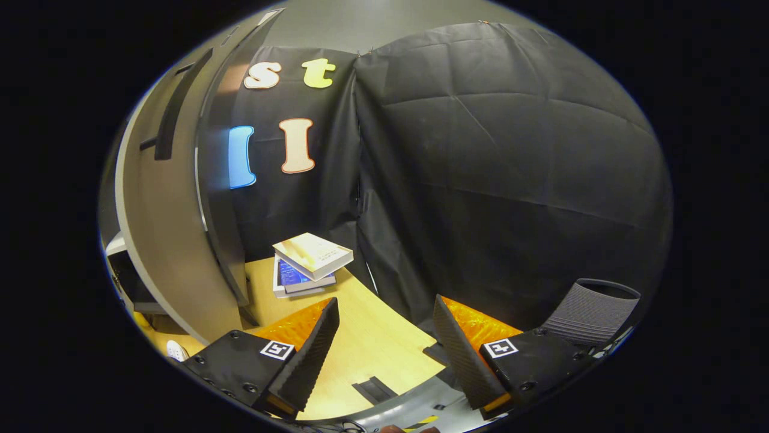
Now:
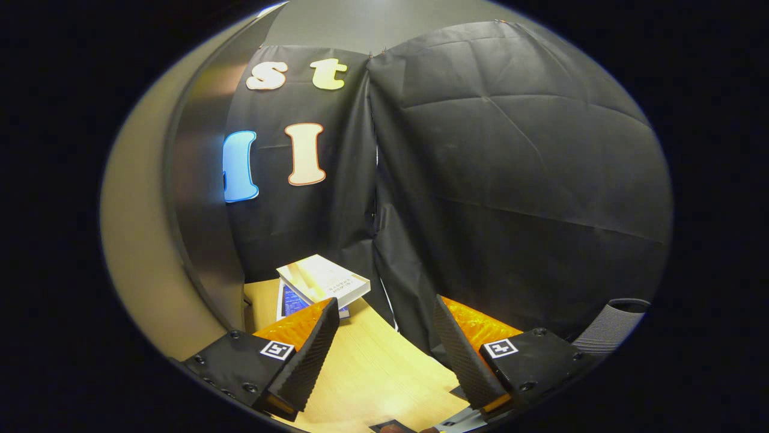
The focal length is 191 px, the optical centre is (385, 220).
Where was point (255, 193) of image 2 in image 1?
[252, 181]
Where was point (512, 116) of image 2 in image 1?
[476, 112]
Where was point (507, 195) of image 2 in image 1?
[469, 179]
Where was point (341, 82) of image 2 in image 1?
[329, 80]
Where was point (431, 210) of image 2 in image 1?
[406, 193]
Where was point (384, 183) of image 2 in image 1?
[367, 170]
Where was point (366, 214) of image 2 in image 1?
[350, 198]
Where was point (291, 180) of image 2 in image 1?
[284, 169]
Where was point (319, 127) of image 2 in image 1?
[309, 122]
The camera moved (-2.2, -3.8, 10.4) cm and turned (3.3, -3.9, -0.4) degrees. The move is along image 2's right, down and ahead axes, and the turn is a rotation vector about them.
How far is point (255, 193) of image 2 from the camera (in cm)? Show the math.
In image 1: (252, 181)
Lens distortion: too large to triangulate
Depth ≈ 55.3 cm
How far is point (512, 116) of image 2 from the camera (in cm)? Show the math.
In image 1: (476, 112)
Lens distortion: too large to triangulate
Depth ≈ 35.8 cm
